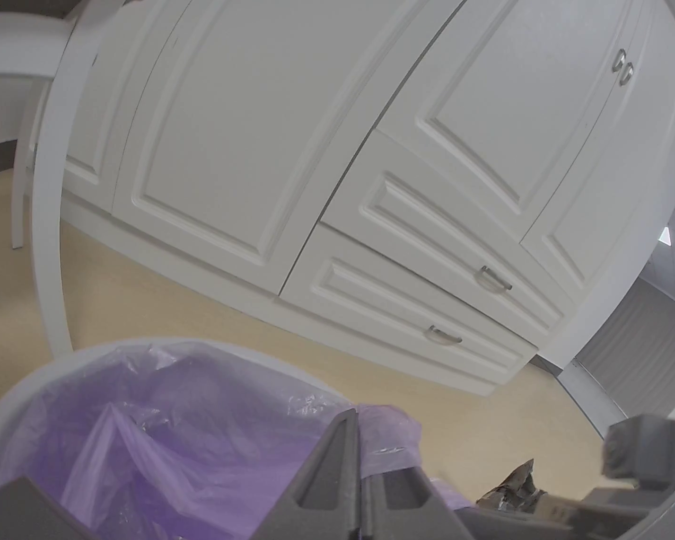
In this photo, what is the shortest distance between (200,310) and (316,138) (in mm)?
392

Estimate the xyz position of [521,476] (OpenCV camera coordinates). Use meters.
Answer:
(0.289, 0.326, 0.241)

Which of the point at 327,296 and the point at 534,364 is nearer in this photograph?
the point at 327,296

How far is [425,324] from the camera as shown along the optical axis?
545 mm

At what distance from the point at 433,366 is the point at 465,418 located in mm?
192

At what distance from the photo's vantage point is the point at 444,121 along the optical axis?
366 mm

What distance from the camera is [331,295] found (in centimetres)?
50.5

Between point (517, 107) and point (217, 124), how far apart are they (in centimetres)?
53.8

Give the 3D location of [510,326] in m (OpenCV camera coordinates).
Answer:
(0.468, 0.149, 0.558)

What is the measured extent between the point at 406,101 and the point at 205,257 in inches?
18.16

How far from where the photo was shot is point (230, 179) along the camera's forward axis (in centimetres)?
40.0

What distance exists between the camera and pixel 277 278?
0.484 metres

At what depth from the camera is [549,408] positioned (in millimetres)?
934

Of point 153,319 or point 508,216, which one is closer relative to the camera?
point 153,319

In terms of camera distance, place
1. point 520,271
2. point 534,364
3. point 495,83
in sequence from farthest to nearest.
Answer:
point 534,364, point 520,271, point 495,83

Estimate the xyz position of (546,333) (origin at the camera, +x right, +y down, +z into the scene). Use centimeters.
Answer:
(64.0, 18.7, 58.1)

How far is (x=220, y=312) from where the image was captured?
0.490 metres

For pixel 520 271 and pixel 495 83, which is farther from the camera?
pixel 520 271

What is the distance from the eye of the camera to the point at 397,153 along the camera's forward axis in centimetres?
38.6

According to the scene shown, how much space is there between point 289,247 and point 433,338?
1.319 feet

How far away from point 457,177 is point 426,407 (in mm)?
542

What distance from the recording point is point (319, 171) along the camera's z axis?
400mm

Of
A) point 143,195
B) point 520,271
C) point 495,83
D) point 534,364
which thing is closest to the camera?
point 495,83
